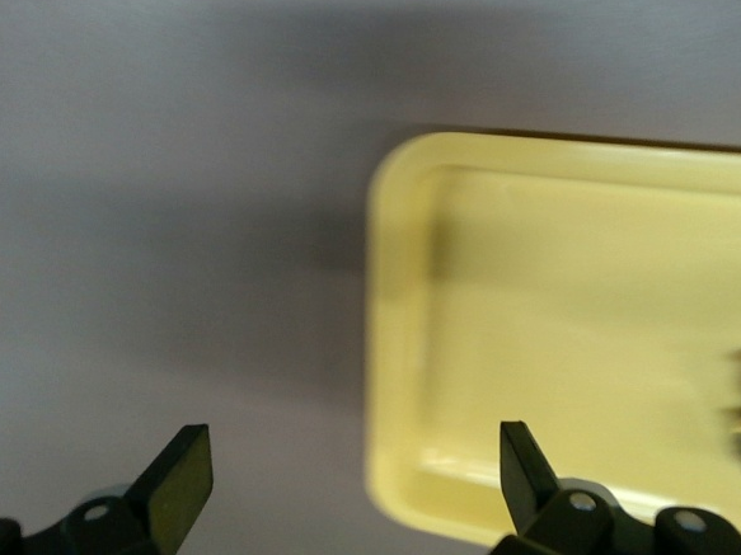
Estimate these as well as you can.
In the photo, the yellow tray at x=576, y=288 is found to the right of the gripper.
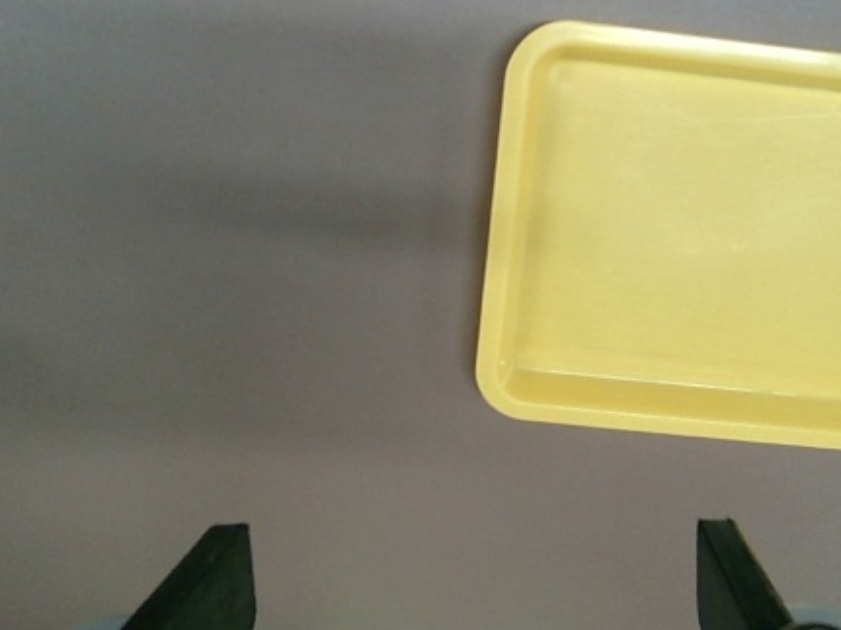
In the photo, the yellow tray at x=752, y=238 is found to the right of the gripper.
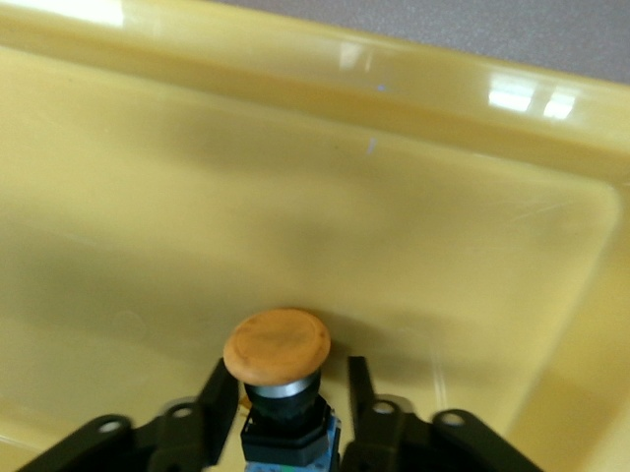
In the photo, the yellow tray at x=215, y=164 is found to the left of the gripper.
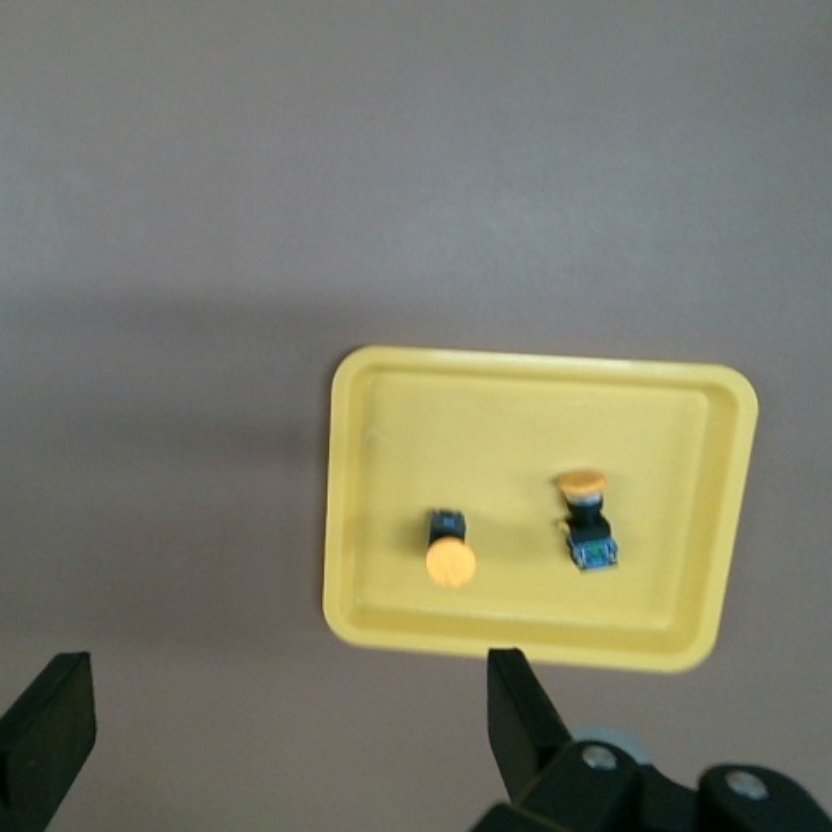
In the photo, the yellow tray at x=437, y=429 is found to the right of the gripper.
